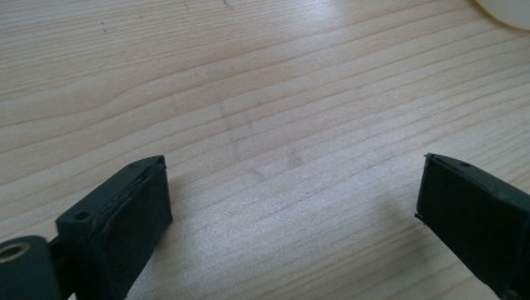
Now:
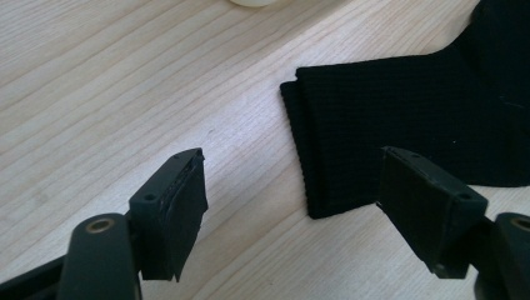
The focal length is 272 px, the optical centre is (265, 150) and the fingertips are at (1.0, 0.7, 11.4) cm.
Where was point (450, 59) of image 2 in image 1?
out of view
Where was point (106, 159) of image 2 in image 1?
[368, 138]
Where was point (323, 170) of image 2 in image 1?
out of view
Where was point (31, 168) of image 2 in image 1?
[288, 125]
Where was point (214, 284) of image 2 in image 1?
out of view
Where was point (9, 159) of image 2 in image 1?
[267, 111]
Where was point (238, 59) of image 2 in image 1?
[509, 74]
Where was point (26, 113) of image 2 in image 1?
[290, 73]
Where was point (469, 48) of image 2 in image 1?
out of view
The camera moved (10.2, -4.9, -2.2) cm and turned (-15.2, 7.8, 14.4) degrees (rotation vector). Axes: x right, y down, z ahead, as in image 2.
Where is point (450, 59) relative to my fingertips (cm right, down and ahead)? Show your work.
In image 1: out of view, so can't triangulate
Depth ≈ 16.8 cm
Right of the camera ≈ 11.6 cm
Down from the camera ≈ -5.7 cm
From the fingertips = (right, down, depth) − fingertips = (11.6, -5.7, 16.8) − (1.0, 0.7, 11.4) = (10.6, -6.4, 5.4) cm
Would the fingertips close on that exact spot? no
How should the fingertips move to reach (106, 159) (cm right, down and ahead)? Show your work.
In image 1: (368, 138)
Lens distortion: small
With the camera's turn undone = (368, 138) rotated by (15.2, -7.8, -14.4) degrees = (317, 44)
Parallax in x = 317 − 106 = 211 px
Pixels from centre = 317 − 265 = 52 px
Depth = (focal length × move right − pixels from centre × move ahead) ÷ parallax = (272 × 10.2 − 52 × (-2.2)) ÷ 211 = (2774.4 − (-114.4)) ÷ 211 = 2888.8 ÷ 211 = 13.7 cm
Right of the camera = (x − centre x) × depth ÷ focal length = (106 − 265) × 13.7 ÷ 272 = -8.0 cm
Down from the camera = (y − centre y) × depth ÷ focal length = (159 − 150) × 13.7 ÷ 272 = 0.5 cm
From the fingertips = (right, down, depth) − fingertips = (-8.0, 0.5, 13.7) − (1.0, 0.7, 11.4) = (-9.0, -0.2, 2.3) cm
Would the fingertips close on that exact spot? no
